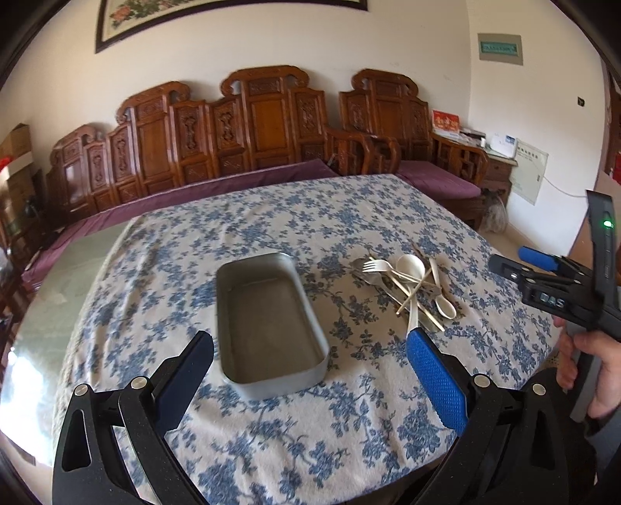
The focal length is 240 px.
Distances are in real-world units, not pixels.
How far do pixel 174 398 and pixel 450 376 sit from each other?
106 millimetres

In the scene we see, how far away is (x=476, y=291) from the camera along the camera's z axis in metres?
0.37

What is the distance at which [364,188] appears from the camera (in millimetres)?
737

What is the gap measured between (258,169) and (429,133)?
4.120 ft

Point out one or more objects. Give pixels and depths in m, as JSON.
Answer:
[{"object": "white cloth", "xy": [310, 218], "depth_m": 0.587}, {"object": "grey metal tray", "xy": [267, 372], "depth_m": 0.280}]

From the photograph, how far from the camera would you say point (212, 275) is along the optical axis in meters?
0.43

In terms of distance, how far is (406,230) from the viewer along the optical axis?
0.54 meters

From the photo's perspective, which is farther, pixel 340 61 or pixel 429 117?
pixel 429 117

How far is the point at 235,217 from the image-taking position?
608 millimetres

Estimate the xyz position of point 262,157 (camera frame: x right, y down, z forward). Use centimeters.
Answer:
(-27.9, -62.5, 128.2)

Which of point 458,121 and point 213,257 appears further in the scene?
point 458,121

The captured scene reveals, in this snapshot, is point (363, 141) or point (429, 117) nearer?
point (363, 141)

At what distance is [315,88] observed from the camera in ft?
3.91

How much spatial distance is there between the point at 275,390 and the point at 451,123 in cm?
203.9

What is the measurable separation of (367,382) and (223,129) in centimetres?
140.7

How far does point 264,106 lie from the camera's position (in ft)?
3.79

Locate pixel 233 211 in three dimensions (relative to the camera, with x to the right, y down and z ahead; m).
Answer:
(-0.215, -0.146, 0.632)

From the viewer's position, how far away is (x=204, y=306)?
1.211 ft
